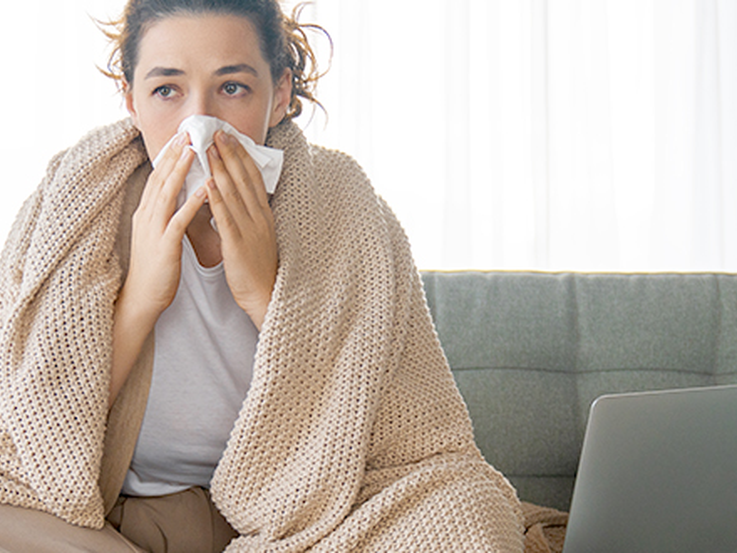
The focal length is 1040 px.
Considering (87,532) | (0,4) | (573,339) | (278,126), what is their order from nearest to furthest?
(87,532) → (278,126) → (573,339) → (0,4)

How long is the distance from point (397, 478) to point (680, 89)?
1631 millimetres

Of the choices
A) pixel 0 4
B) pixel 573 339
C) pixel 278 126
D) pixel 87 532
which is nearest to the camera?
pixel 87 532

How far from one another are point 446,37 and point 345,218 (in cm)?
121

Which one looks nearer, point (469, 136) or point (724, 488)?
point (724, 488)

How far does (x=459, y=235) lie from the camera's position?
7.80 ft

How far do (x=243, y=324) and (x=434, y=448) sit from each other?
0.88 ft

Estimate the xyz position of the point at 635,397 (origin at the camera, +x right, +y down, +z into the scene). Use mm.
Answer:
(249, 114, 982)

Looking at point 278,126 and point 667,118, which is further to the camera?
point 667,118

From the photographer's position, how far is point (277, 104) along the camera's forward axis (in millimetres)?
1283

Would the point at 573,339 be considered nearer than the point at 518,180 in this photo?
Yes

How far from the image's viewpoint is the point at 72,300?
44.2 inches

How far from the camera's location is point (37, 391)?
3.53 ft

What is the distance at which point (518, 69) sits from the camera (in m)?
2.40

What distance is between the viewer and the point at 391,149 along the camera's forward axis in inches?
93.2

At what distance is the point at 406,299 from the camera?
1.23m

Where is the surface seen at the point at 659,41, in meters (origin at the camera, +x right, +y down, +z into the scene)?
(0.68, -0.55, 2.45)

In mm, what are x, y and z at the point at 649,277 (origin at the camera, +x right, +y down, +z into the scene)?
(428, 1, 1607)

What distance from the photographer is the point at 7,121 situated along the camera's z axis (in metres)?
2.26

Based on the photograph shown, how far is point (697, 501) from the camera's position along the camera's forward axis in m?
1.05

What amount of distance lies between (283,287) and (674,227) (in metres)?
1.54

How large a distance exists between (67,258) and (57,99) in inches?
48.3

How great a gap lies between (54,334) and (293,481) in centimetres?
30
